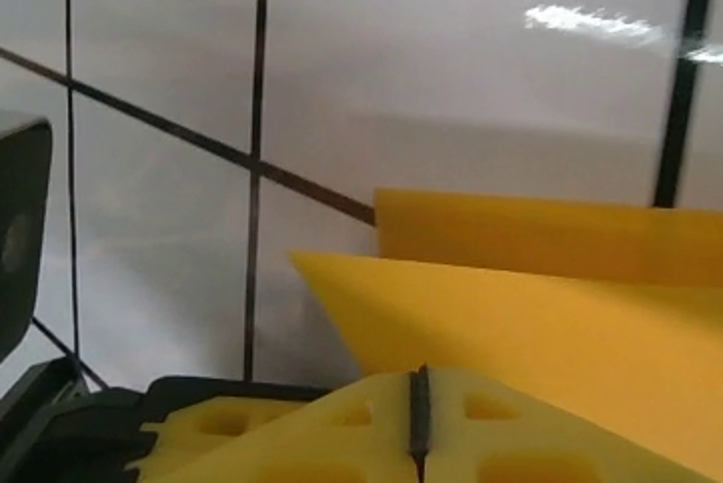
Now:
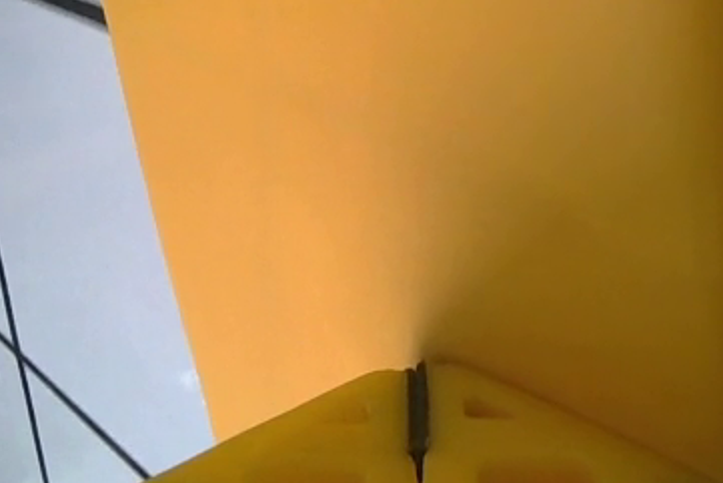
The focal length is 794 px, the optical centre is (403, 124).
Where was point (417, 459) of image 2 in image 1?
on the gripper
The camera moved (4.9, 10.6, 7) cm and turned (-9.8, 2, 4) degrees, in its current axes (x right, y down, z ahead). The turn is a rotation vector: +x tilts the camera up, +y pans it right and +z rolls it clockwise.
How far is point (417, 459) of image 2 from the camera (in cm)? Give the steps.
In image 1: it moves with the camera, so can't triangulate
Estimated depth ≈ 7.0 cm
